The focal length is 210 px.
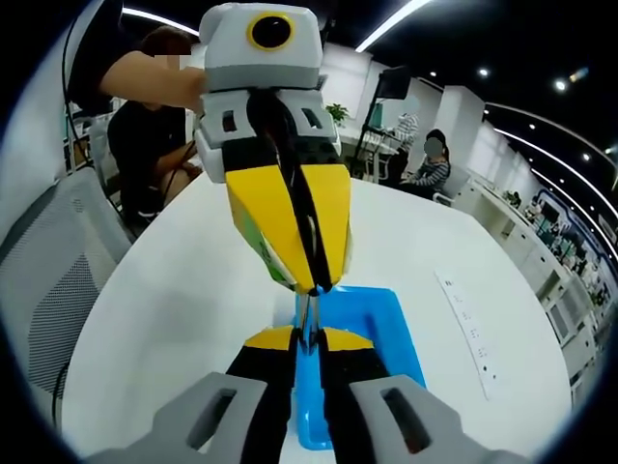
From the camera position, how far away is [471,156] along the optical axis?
3.238 metres

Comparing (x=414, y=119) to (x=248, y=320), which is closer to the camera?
(x=248, y=320)

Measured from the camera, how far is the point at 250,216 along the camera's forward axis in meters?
0.066

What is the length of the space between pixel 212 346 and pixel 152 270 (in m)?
0.150

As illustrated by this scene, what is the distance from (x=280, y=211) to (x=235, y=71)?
101 mm

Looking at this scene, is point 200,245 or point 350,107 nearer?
point 200,245

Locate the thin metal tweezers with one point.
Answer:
(306, 313)

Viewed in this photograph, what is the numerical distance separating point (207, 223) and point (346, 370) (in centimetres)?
34.6

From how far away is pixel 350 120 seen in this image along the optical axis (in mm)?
3746

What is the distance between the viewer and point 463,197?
2.308 m

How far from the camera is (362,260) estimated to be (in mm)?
351

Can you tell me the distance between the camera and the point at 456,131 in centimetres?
272.7

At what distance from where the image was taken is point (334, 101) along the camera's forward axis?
11.536 ft

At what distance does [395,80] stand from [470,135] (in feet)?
9.560

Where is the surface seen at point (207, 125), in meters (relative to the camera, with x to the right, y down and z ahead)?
(-0.052, -0.055, 0.082)

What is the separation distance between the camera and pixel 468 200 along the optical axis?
2220 millimetres

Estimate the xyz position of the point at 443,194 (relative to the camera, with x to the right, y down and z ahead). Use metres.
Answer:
(1.340, -0.410, 1.721)

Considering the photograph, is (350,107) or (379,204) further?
(350,107)
